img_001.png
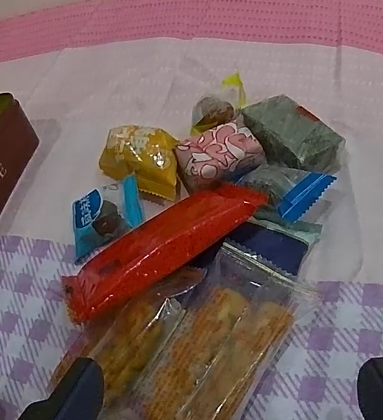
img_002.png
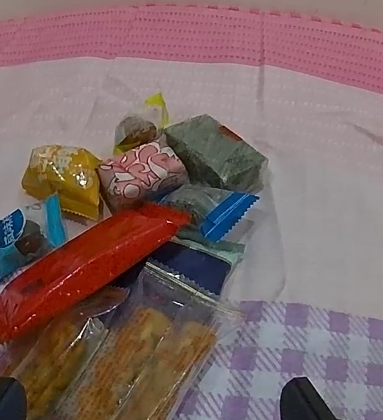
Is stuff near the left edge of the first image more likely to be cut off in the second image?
yes
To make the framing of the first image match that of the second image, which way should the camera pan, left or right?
right
